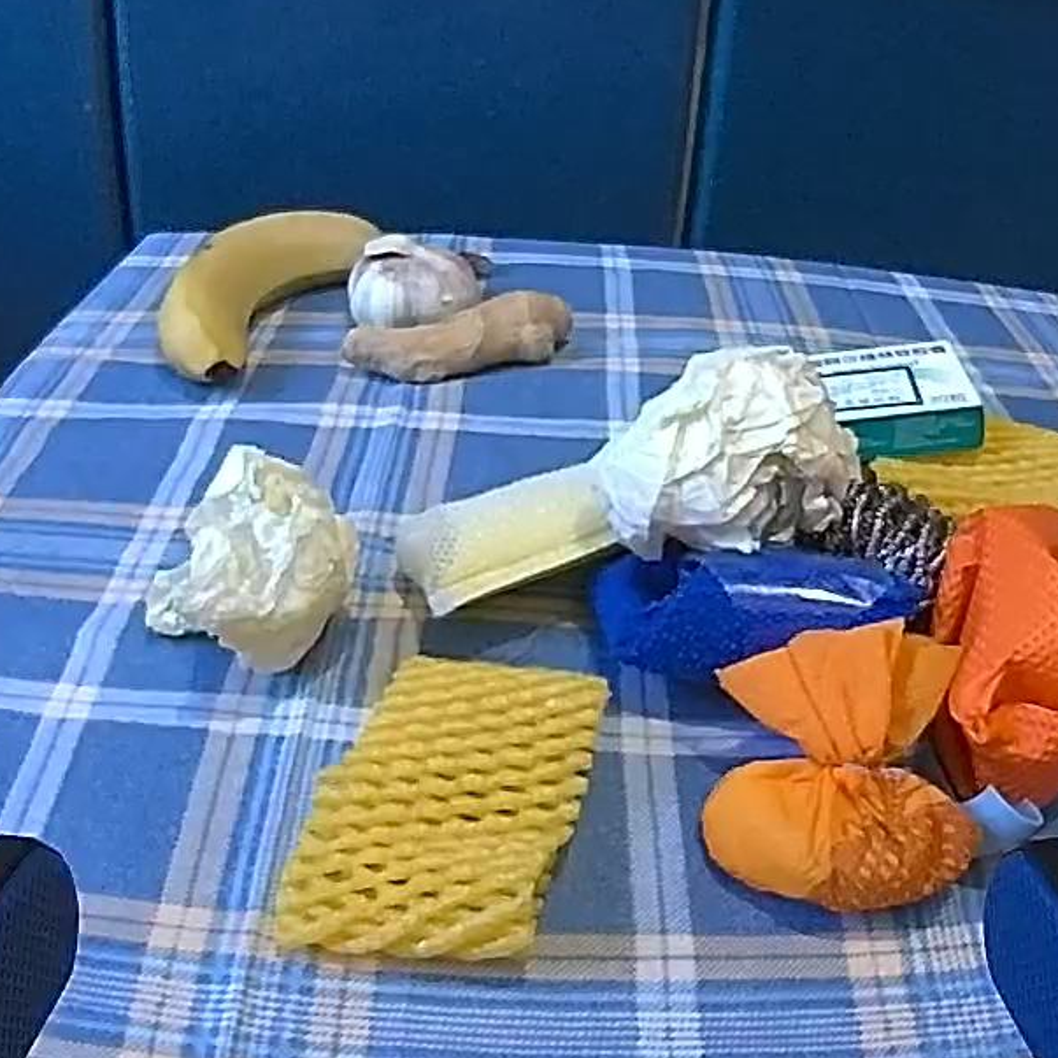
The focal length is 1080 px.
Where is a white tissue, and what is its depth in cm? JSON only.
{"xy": [267, 548], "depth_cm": 26.4}
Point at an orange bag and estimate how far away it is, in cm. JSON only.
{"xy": [832, 825], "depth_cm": 22.5}
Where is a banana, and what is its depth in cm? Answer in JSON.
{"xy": [267, 255], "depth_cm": 45.5}
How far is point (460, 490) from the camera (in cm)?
36.0
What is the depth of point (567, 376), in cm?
42.6
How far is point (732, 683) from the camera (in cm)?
25.4
